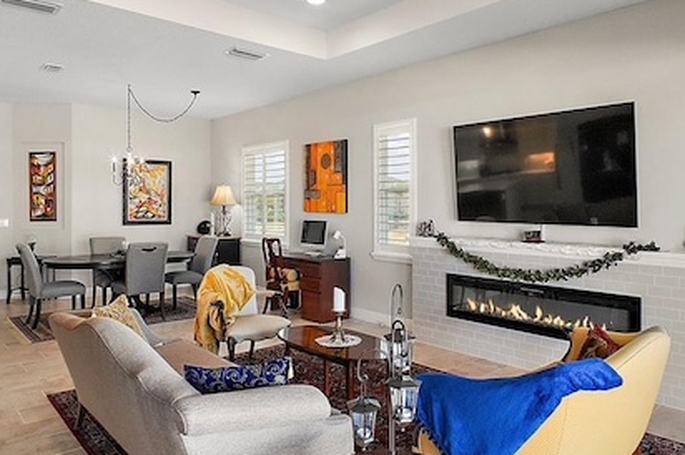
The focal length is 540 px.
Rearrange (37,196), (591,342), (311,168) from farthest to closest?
(37,196) > (311,168) > (591,342)

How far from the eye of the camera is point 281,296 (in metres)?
6.81

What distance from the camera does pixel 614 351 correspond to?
2.54 meters

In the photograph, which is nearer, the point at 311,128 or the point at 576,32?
the point at 576,32

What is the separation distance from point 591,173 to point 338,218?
3.37 m

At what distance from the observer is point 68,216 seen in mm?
8439

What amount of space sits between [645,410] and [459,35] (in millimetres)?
3317

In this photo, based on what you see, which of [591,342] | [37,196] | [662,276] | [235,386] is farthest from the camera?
[37,196]

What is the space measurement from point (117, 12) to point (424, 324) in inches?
151

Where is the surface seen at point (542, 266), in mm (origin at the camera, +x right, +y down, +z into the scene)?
(1630, 310, 4303)

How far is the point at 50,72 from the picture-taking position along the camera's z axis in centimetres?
613

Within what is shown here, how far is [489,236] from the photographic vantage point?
195 inches

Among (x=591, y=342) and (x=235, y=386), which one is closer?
(x=235, y=386)

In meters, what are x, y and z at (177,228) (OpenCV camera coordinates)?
(-2.81, -0.01, 9.46)

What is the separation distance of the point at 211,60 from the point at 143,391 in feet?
13.2

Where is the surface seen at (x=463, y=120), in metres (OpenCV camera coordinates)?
(1.18, -1.05, 5.12)

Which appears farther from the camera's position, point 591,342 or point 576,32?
point 576,32

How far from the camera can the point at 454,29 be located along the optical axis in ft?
14.4

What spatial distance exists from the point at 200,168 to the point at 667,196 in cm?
767

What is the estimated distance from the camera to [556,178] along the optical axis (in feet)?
14.1

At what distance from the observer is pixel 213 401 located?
2.02 m

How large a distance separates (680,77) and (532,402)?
294cm

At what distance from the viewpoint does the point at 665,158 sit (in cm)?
373
